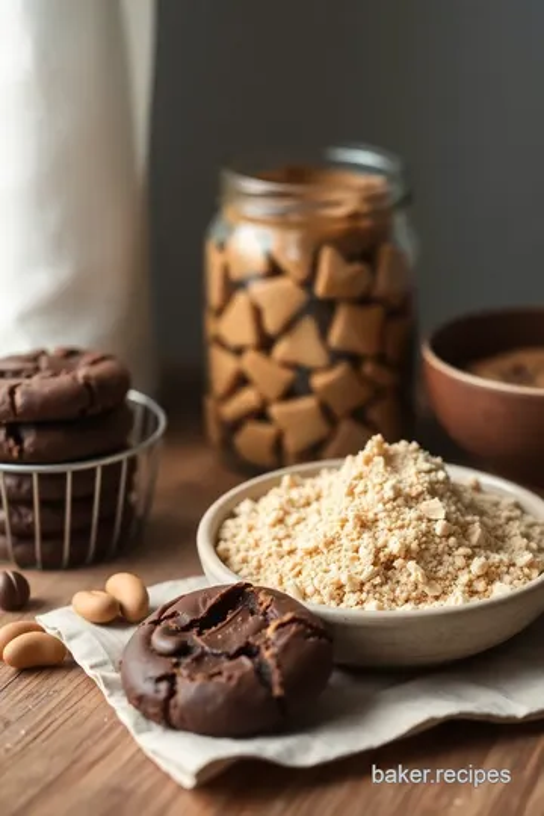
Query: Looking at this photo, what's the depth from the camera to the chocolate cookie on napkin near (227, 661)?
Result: 24.8 inches
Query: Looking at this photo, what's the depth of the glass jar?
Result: 31.5 inches
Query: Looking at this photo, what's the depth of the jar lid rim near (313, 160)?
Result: 34.9 inches
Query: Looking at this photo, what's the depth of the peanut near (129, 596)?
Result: 27.6 inches
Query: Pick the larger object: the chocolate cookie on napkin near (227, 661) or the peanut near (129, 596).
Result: The chocolate cookie on napkin
